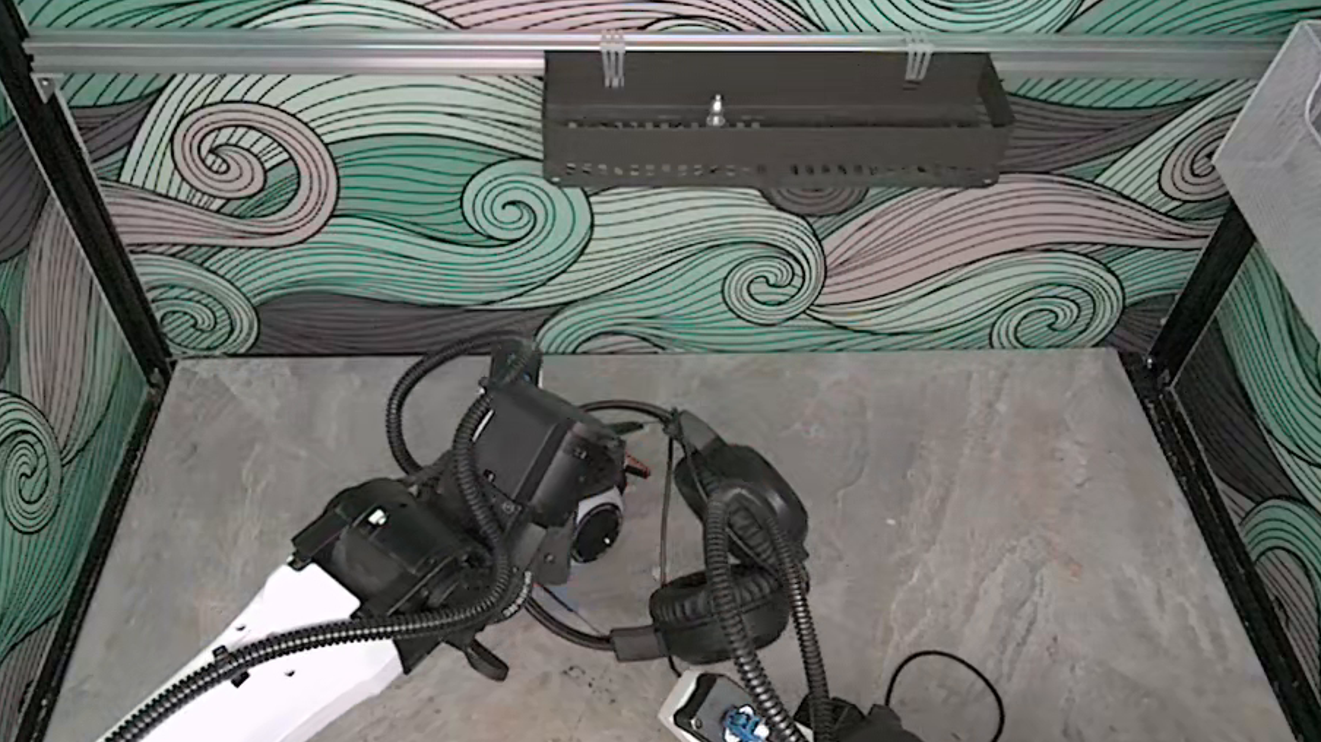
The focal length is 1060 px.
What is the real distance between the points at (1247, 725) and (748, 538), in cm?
57.4
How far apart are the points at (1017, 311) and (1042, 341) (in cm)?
5.4
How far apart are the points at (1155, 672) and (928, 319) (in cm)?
47.0
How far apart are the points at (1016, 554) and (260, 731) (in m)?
0.835
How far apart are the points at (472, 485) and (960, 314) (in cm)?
88.0
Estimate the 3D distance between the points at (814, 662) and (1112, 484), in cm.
75.2
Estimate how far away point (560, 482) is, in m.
0.557
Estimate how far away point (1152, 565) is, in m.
1.069
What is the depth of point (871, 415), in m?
1.201
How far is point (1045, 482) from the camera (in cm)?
114.3
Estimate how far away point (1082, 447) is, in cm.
117.9
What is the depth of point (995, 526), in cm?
110.0
